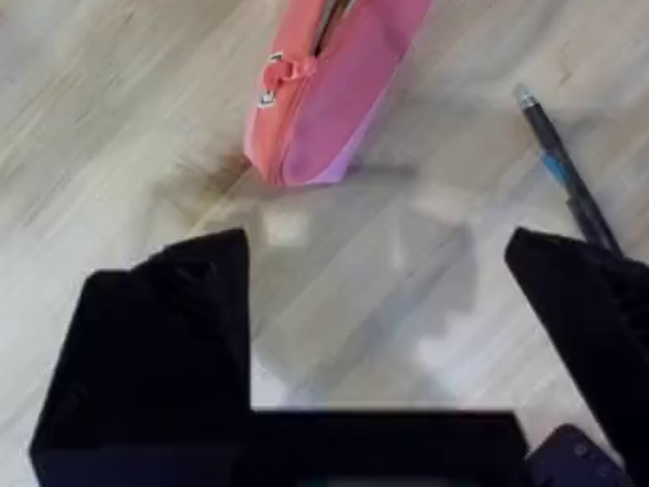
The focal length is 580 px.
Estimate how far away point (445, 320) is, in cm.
42.5
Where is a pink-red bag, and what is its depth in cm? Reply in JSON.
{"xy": [338, 47], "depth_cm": 34.4}
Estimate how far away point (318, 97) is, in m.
0.34
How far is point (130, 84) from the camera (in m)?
0.44
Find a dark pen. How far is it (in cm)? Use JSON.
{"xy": [591, 222], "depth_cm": 41.2}
